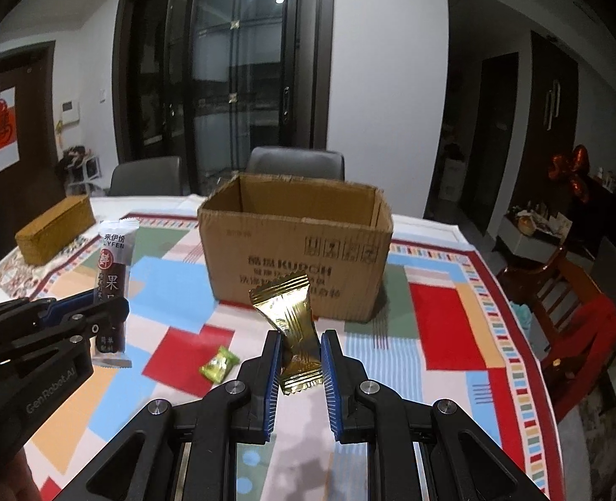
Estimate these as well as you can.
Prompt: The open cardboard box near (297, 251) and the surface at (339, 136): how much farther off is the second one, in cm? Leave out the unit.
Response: 96.1

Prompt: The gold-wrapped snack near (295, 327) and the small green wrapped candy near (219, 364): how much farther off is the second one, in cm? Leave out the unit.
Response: 15.6

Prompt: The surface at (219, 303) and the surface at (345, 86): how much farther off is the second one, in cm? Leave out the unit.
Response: 74.6

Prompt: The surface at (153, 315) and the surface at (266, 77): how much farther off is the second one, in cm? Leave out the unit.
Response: 90.8

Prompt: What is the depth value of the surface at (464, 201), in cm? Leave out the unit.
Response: 295.0

